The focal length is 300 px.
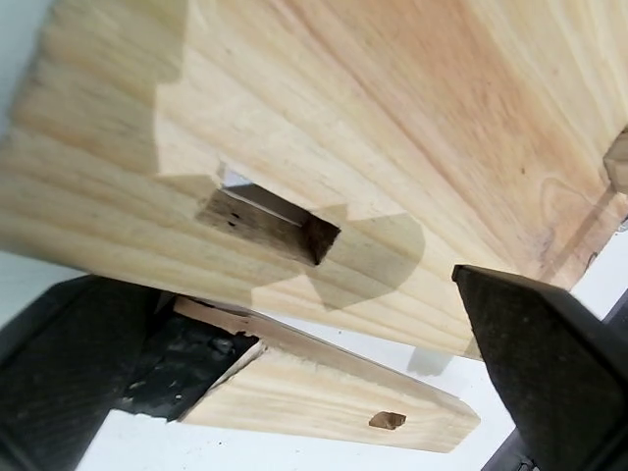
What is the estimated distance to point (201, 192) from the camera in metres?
0.071

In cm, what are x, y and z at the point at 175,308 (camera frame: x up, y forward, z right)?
(-1.8, 9.6, -4.4)

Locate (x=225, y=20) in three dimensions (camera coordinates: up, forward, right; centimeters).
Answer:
(4.8, 6.1, -1.8)

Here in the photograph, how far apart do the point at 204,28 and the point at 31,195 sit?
4.8 centimetres

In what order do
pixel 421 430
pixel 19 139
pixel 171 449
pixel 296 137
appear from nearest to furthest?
1. pixel 19 139
2. pixel 296 137
3. pixel 171 449
4. pixel 421 430

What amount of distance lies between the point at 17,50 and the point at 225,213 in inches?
2.26

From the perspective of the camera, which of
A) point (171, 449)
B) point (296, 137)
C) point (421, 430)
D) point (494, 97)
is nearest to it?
point (296, 137)

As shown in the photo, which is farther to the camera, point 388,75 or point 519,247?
point 519,247

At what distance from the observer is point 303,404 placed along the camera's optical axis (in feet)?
0.446

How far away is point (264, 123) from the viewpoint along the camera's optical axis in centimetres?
7.1

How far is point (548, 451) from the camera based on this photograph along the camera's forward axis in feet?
0.211

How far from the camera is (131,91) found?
5.9cm

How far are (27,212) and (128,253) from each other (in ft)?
0.064

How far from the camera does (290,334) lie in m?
0.128

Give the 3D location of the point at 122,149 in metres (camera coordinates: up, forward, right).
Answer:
(0.021, 0.062, -0.039)

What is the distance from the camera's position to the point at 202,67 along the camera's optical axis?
2.46 inches

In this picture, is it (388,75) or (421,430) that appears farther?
(421,430)

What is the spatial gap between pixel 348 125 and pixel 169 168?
0.047 metres

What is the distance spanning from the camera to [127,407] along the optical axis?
100 mm

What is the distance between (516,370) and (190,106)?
9.8 cm

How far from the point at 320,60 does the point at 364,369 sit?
13.4 centimetres

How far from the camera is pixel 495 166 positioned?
114 mm

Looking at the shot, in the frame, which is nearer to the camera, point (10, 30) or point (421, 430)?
point (10, 30)
